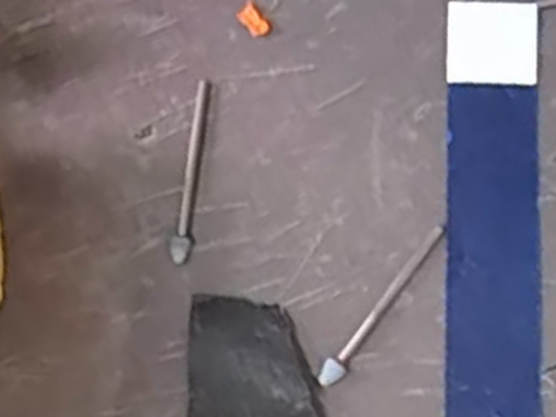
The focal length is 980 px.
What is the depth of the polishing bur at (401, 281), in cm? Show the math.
Edge pixels: (444, 231), (320, 384)
Actual size ≈ 4.3 cm
Size in the image = √((444 - 320)² + (384 - 231)²) = 197 px
Distance from the camera = focal length × actual size / size in the image = 980 × 4.3 / 197 = 21.4 cm
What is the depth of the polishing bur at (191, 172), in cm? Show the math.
Edge pixels: (210, 81), (178, 265)
Actual size ≈ 4.2 cm
Size in the image = √((210 - 178)² + (265 - 81)²) = 187 px
Distance from the camera = focal length × actual size / size in the image = 980 × 4.2 / 187 = 22.0 cm
